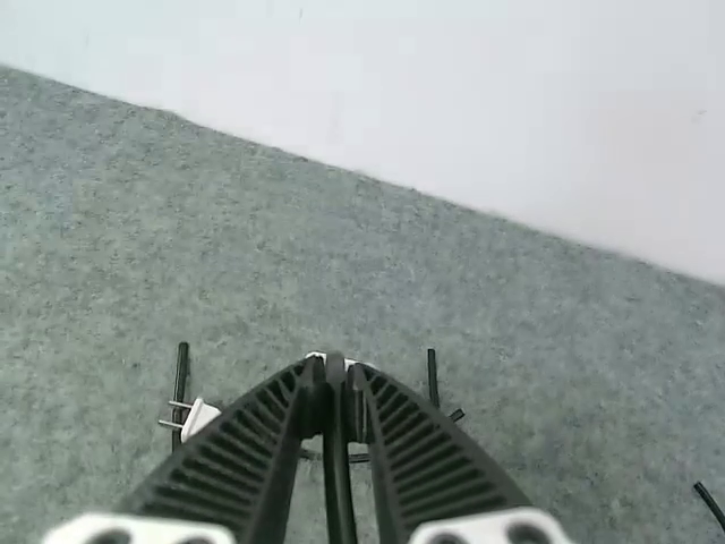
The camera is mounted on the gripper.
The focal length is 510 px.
Taking depth into account, the spot at (228,153) and the spot at (48,135) are 14.9 centimeters apart.
Taking depth into account, the spot at (469,235) and the spot at (645,305) are 14.2 centimeters apart.
Measured in 3D, the distance from the spot at (335,300) to the spot at (164,387) is 12.3 centimeters.
